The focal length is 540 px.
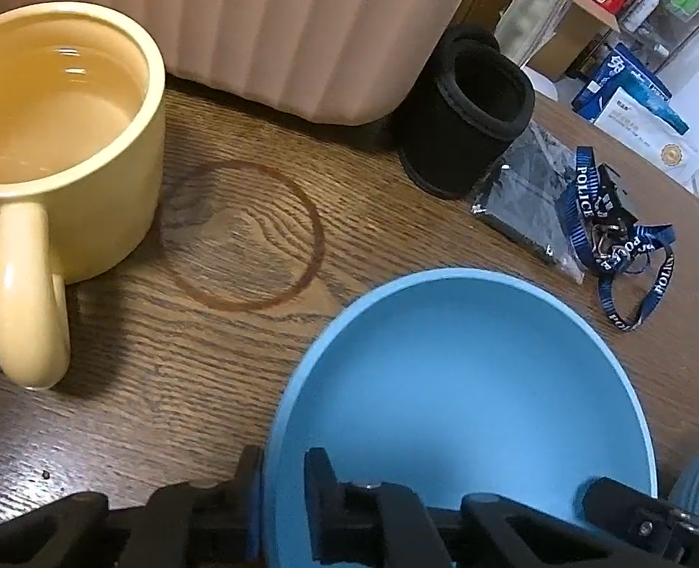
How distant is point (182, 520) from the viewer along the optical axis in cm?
8.2

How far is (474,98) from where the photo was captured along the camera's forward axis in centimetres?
27.4

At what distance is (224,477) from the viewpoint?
7.75 inches

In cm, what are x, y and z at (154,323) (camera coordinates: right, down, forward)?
(-8.1, 1.6, 21.2)

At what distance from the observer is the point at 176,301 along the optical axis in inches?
8.62

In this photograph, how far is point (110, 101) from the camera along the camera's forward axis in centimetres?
20.3

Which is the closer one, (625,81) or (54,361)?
(54,361)

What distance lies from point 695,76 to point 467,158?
5.751 ft

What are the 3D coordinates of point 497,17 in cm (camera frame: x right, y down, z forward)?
(14.1, -24.7, 44.2)

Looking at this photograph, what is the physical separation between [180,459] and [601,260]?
25.8 centimetres

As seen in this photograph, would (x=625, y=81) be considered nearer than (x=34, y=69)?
No

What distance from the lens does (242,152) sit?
10.25 inches

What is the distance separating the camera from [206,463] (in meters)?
0.197

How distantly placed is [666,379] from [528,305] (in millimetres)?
185

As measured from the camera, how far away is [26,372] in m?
0.142

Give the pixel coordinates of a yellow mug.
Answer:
(38, 165)

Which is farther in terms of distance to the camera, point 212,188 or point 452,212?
point 452,212

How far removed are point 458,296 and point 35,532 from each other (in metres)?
0.152
